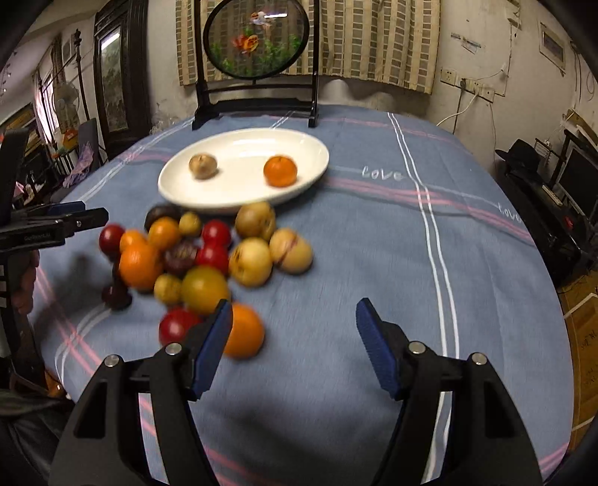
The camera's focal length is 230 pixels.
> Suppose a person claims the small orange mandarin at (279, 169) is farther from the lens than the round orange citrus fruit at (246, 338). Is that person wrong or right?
Right
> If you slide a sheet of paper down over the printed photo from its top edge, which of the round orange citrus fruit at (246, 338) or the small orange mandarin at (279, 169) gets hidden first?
The small orange mandarin
